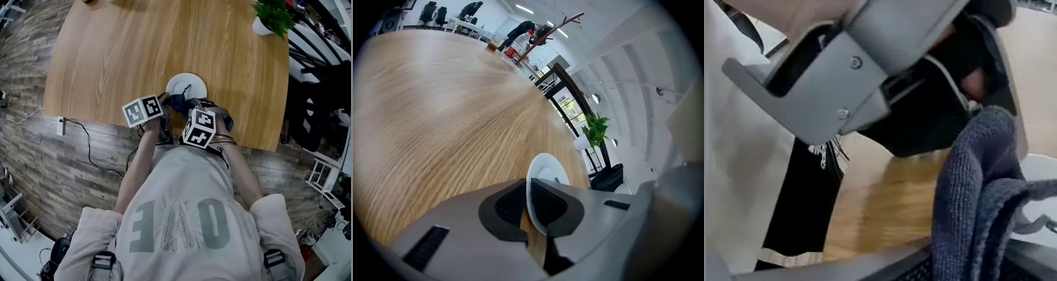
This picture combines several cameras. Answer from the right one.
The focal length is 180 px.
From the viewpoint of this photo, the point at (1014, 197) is 5.2 centimetres away.
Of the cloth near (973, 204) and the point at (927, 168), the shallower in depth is the cloth near (973, 204).
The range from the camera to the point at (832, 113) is 10.8 centimetres.
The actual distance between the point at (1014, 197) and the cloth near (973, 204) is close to 1.6 centimetres.
